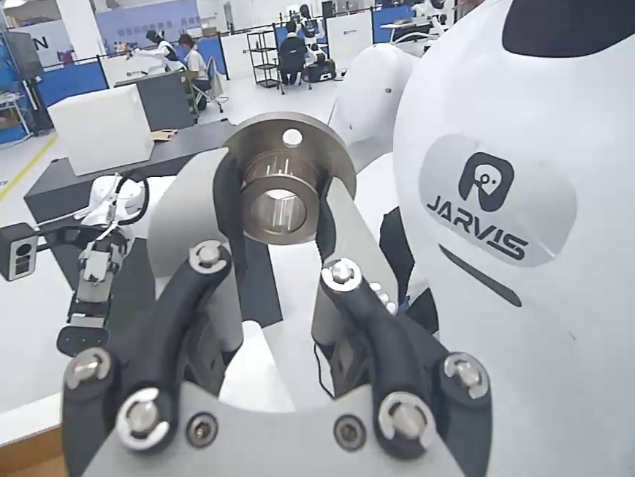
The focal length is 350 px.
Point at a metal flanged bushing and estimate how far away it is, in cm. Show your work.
Position in the image: (289, 156)
Edge pixels: (280, 112), (308, 240)
Span in pixels = sqrt((308 - 280)^2 + (240 - 112)^2) = 131 px
True span: about 5.2 cm
Distance from the camera = focal length * true span / span in pixels = 350 * 5.2 / 131 = 13.9 cm
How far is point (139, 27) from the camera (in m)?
6.601
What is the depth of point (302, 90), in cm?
574.1
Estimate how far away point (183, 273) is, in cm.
8.3
